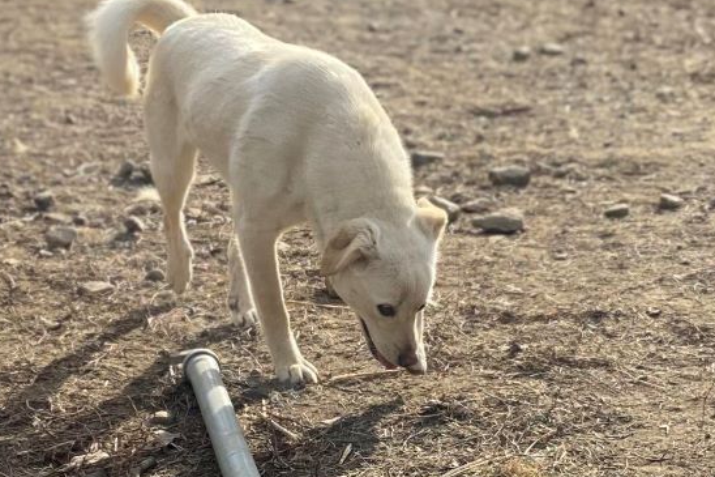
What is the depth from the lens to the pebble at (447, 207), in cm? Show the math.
Edge pixels: (430, 194), (456, 220)
True span parallel to the image plane ≈ 15.8 cm
Span in the image = √((456 - 430)² + (220 - 194)²) = 37 px
Focal length ≈ 1370 px
Distance from the camera = focal length × true span / span in the image = 1370 × 15.8 / 37 = 585.0 cm
